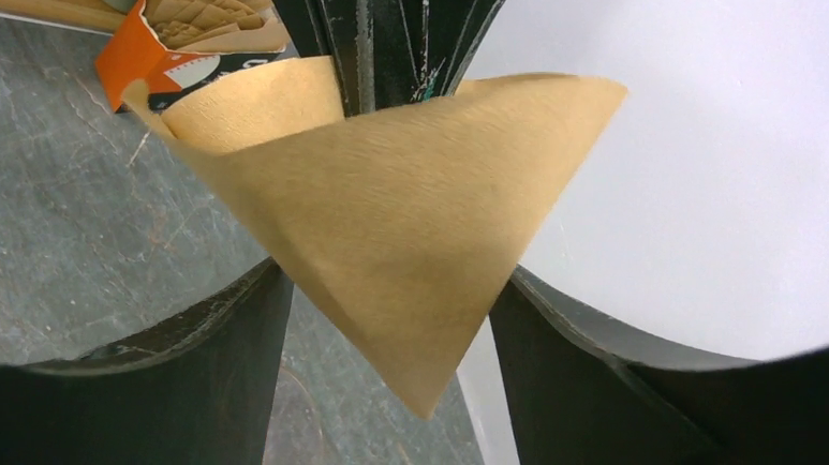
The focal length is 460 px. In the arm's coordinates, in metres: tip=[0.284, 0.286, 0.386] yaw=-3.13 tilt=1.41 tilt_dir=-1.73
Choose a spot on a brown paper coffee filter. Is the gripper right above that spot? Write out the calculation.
Brown paper coffee filter: at (394, 199)
Spot straight below the gripper: (60, 367)
Gap right in the image ≈ -0.043 m (measured parallel to the ground, though from here the point appears right of the landing spot)
Gap up in the image ≈ -0.008 m (measured parallel to the ground, though from here the point appears above the landing spot)
Image right, in the arm's axes = (cos(yaw), sin(yaw)) = (cos(-3.13), sin(-3.13)) = (-1.000, -0.012)
Image up, in the arm's axes = (-sin(yaw), cos(yaw)) = (0.012, -1.000)
Move = gap right * image right + gap up * image up = -0.043 * (-1.000, -0.012) + (-0.008) * (0.012, -1.000) = (0.043, 0.009) m
New position = tip + move = (0.284, 0.286) + (0.043, 0.009) = (0.327, 0.295) m
Distance to move = sqrt(0.043^2 + 0.009^2) = 0.044 m
Lined up (within 0.02 m)? 0.044 >= 0.02, so no
